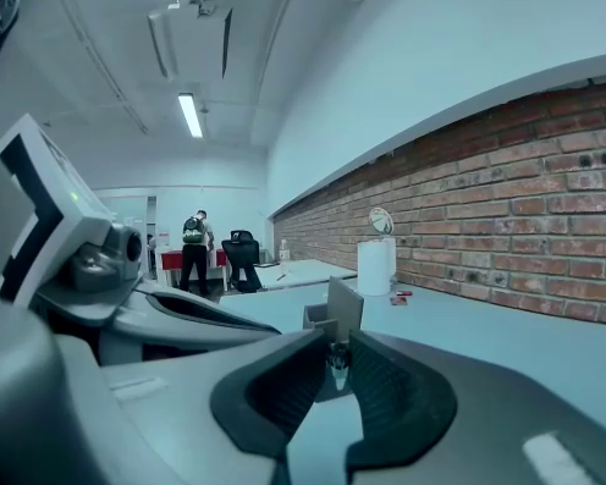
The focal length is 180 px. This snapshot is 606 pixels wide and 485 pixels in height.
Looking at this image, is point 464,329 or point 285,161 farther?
point 285,161

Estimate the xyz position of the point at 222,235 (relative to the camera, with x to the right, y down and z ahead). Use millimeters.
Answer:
(-1649, -149, 3757)

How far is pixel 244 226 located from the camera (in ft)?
12.721

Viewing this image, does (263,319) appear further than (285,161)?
No

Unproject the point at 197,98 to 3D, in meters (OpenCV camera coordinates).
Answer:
(-1.641, -2.086, 2.212)

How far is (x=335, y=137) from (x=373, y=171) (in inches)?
14.23

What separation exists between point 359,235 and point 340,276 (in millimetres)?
283

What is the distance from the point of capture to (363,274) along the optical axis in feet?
2.286

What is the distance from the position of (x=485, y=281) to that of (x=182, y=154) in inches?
187.63

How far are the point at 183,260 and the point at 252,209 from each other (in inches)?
66.45

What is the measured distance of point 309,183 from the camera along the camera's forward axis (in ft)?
4.938

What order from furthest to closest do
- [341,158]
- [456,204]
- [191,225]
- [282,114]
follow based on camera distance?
[191,225]
[282,114]
[341,158]
[456,204]

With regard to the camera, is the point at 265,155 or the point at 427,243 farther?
the point at 265,155

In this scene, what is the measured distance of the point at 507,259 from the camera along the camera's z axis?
1.140 feet

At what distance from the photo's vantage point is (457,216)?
0.513m

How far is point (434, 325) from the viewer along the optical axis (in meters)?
0.373

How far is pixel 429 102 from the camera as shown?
1.474 feet

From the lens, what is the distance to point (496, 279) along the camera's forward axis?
0.379m

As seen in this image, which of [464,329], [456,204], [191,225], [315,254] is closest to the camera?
[464,329]

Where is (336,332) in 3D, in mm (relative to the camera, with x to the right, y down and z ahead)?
(55, 159, 299)

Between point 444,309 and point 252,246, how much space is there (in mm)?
1955

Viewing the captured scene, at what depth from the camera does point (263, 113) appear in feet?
8.739

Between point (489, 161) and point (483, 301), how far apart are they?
469mm
